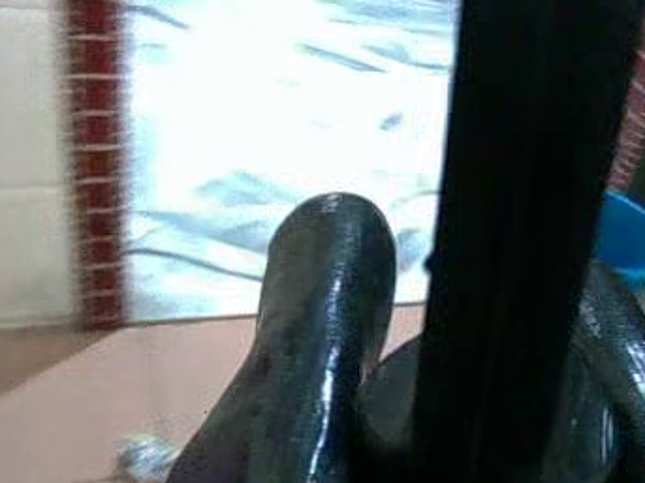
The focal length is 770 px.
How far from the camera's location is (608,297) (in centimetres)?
7.5

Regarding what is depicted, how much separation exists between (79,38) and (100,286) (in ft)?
1.151

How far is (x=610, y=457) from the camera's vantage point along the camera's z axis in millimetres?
58

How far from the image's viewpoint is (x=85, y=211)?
0.994 metres

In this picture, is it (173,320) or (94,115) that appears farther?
(173,320)

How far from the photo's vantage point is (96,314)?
1.100 meters

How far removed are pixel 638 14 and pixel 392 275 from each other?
0.155 feet

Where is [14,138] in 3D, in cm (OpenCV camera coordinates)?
(-35.1, -11.8, 92.0)

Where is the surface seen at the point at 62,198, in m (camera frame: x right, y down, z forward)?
(-0.316, -0.052, 0.980)

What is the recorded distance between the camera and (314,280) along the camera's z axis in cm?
8.0

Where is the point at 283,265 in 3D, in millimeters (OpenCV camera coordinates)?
(-4, 3, 88)

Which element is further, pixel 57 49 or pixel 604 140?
pixel 57 49

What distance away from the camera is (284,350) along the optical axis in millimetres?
69

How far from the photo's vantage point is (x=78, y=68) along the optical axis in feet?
2.904

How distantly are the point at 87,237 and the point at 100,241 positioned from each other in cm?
1.8

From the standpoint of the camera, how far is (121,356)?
1076 millimetres

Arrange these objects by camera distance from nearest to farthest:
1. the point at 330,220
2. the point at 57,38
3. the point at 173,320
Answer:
the point at 330,220
the point at 57,38
the point at 173,320

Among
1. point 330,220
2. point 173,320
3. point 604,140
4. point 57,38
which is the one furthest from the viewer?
point 173,320

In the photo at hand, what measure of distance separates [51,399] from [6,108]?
0.362 m

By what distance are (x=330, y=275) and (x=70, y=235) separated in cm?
99.0

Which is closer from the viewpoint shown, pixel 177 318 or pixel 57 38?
pixel 57 38

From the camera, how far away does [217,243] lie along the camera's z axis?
132.9cm
